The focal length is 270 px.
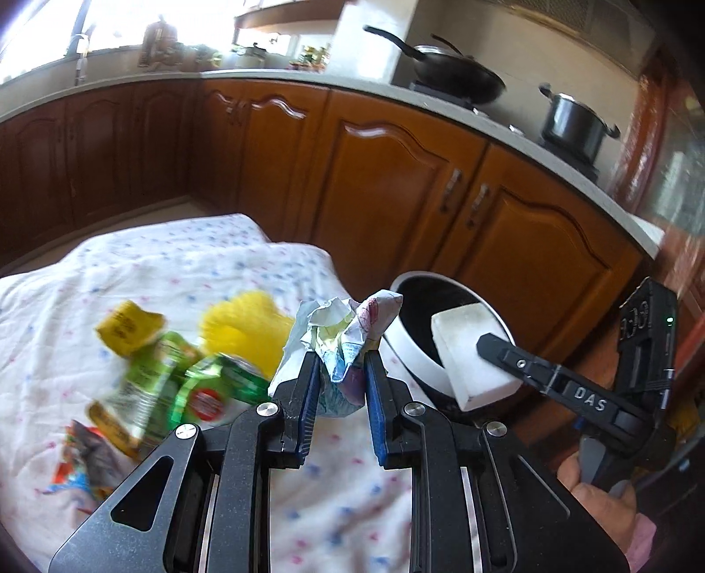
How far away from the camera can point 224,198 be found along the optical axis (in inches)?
43.28

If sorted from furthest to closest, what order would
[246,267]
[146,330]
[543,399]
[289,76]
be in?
1. [289,76]
2. [543,399]
3. [246,267]
4. [146,330]

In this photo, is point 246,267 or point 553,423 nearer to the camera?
point 246,267

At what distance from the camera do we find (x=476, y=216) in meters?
0.534

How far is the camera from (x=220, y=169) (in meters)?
1.046

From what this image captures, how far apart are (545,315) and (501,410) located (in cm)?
35.4

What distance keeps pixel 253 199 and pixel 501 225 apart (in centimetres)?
86.0

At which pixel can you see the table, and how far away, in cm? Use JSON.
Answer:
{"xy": [344, 507], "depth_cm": 15.3}

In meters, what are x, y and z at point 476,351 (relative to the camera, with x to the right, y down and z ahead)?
(0.106, 0.048, 0.188)

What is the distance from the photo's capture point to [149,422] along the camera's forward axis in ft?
0.451

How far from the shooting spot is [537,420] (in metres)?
0.548

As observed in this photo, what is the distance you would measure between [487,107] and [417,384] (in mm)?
1067

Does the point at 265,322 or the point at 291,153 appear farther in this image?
the point at 291,153

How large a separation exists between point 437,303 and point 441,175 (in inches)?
12.55

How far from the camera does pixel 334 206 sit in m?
0.764

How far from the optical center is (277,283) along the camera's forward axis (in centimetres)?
32.7

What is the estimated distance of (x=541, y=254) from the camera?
1.538 ft

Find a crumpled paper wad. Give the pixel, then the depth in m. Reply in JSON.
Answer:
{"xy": [344, 340], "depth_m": 0.113}

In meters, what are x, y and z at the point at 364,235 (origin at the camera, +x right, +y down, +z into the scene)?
(0.069, -0.149, 0.740)
